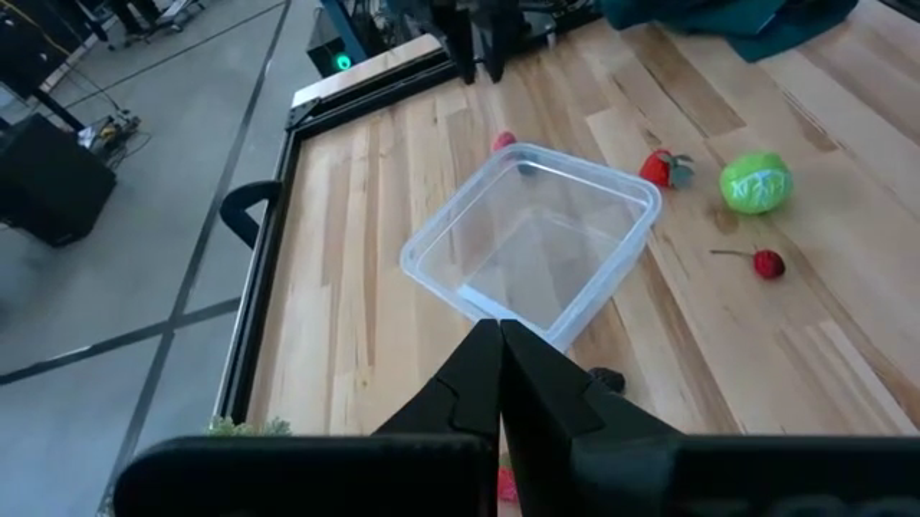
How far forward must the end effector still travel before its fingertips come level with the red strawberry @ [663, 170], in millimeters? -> 329 millimeters
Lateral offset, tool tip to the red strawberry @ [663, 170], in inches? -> right: 6.7 inches
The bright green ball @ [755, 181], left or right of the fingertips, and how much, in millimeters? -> right: 214 millimeters
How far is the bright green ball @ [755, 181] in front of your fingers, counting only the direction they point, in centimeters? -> 26.2 centimeters
